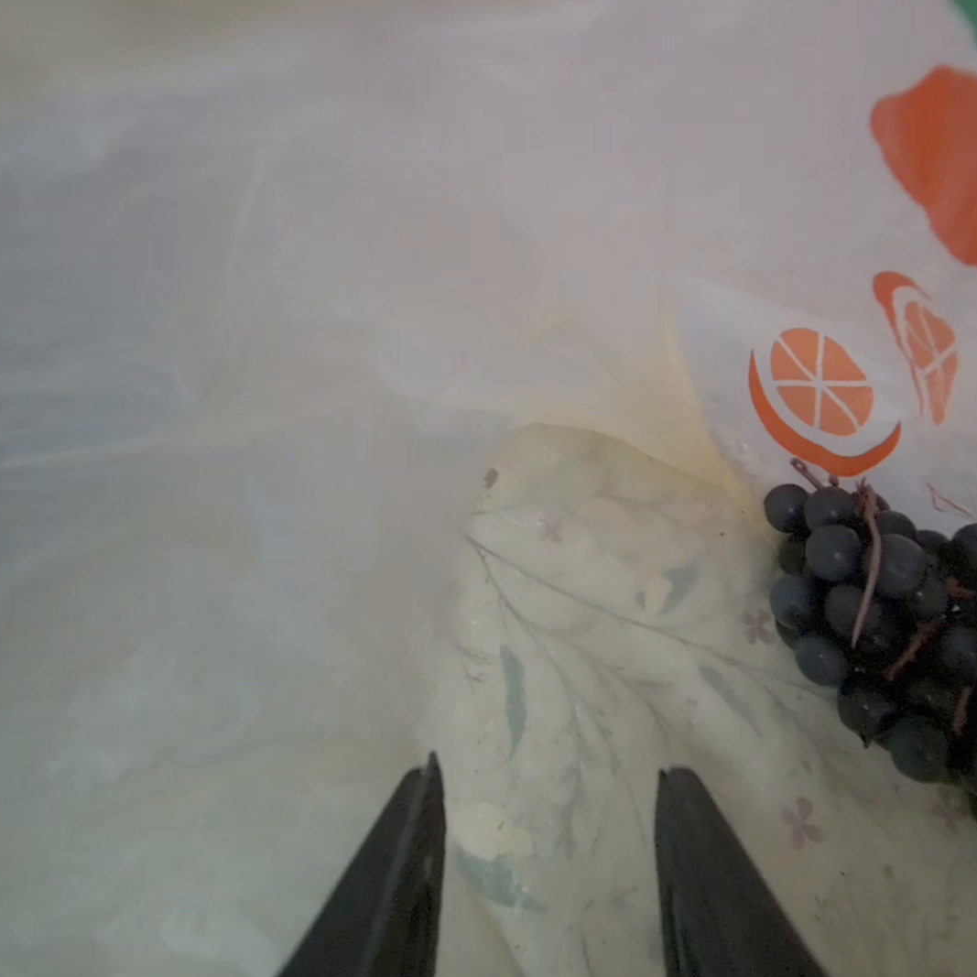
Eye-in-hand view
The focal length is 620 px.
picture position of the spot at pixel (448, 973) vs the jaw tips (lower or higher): lower
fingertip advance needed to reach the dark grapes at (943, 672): 8.4 cm
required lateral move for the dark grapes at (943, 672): right
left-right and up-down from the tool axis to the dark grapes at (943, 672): right by 12.3 cm, then down by 5.6 cm
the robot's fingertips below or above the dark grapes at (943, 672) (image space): below
